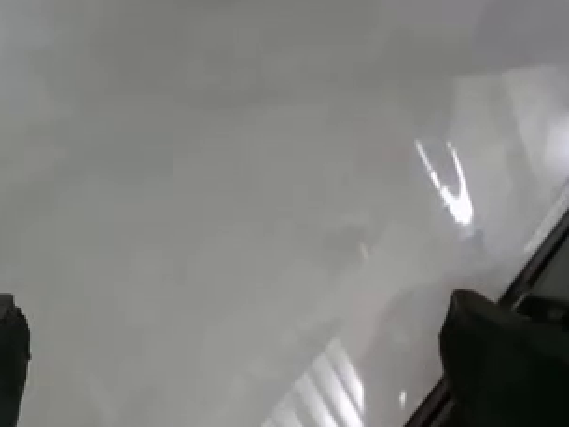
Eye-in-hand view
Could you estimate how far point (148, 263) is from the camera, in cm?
23.5 centimetres or so.
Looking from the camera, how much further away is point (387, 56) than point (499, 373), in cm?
by 24.3 centimetres
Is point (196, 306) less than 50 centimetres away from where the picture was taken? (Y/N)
Y
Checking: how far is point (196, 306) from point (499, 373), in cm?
Somewhere around 17.3 centimetres.
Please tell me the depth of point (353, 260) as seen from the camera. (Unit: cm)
Looks like 32.6 centimetres.
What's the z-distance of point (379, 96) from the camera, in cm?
Its depth is about 33.4 centimetres.
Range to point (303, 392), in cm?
It's about 30.4 centimetres away.
